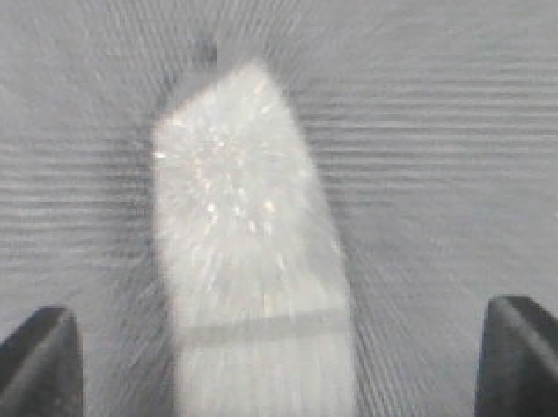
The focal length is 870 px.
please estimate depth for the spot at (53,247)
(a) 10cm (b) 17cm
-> b
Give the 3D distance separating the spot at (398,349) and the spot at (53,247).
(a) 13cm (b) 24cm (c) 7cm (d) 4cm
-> c
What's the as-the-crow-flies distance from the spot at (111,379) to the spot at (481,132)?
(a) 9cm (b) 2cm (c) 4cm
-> a
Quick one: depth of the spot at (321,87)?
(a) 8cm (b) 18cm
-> b
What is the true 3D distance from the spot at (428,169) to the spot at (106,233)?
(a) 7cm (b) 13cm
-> a
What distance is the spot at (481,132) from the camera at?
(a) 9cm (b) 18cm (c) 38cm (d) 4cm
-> b
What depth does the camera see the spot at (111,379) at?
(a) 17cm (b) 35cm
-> a
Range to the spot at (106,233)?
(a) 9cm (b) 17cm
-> b
